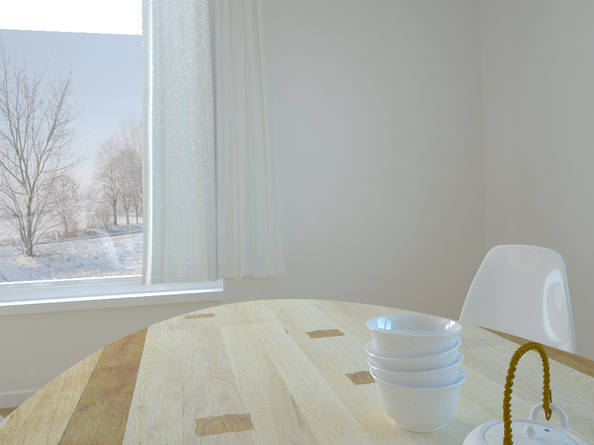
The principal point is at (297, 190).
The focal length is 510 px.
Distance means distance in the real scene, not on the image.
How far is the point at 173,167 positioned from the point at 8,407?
1522mm

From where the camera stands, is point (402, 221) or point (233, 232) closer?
point (233, 232)

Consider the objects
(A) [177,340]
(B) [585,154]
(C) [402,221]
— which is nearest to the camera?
(A) [177,340]

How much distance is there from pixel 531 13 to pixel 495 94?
0.52 metres

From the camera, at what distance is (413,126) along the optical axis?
10.6ft

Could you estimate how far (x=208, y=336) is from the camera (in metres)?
1.34

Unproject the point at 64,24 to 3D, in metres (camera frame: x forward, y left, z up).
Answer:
(2.86, 1.29, 0.93)

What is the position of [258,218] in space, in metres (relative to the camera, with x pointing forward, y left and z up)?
(2.93, 0.22, -0.16)

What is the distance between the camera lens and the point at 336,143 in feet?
10.2

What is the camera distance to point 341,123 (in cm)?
312

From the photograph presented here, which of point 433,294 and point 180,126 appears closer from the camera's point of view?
point 180,126

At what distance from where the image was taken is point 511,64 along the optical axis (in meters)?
3.04

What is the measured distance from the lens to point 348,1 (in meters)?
3.14

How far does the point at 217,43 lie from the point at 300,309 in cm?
179

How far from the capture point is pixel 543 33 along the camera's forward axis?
277 centimetres

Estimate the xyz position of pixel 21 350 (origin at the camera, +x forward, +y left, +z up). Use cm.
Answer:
(271, 146, -85)

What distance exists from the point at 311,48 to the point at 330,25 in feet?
0.64

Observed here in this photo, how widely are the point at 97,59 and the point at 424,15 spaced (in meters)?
2.00

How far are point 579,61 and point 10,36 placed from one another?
2972mm

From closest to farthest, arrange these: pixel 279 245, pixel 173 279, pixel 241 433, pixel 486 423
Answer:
pixel 486 423 < pixel 241 433 < pixel 173 279 < pixel 279 245

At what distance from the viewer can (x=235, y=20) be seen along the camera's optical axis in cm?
292

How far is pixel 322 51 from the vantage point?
3100 millimetres

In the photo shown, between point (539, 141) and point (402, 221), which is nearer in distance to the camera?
point (539, 141)
